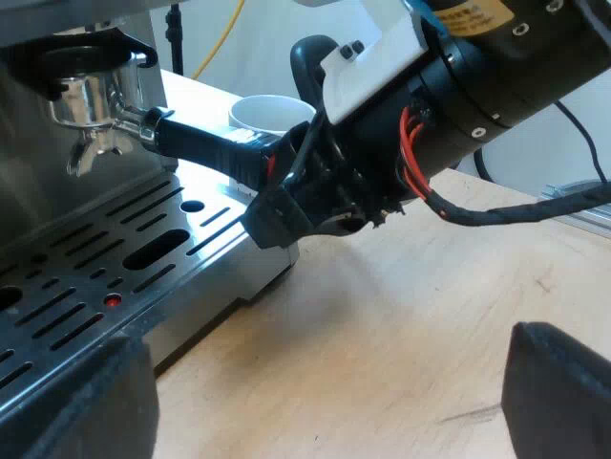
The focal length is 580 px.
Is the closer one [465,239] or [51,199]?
[51,199]

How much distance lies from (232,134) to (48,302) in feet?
0.51

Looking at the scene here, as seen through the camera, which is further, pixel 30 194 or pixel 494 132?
pixel 30 194

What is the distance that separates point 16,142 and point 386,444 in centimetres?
30.1

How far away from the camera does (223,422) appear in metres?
0.36

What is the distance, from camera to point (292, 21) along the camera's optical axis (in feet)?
4.82

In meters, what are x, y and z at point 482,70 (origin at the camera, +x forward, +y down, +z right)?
(0.220, -0.066, 0.064)

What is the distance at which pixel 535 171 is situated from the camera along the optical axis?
1.41m

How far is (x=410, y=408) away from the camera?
1.258 ft

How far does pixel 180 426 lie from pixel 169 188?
197 millimetres

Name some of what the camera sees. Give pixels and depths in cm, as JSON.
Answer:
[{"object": "pale wood worktop", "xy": [410, 325], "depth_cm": 44.8}, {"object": "espresso machine", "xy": [33, 196], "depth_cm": 39.8}, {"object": "holder", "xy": [87, 97], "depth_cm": 32.3}, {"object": "white mug", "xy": [270, 113], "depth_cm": 55.7}]

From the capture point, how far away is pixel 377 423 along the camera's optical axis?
0.37 metres

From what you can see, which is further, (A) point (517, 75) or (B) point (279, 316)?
(B) point (279, 316)

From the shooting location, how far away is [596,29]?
0.649 ft

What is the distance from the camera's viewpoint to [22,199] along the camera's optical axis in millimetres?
391

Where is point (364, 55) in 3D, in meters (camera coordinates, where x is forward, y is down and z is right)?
(0.249, -0.081, 0.022)

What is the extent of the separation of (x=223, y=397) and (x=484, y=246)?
0.29m

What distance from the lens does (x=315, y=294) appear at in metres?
0.47
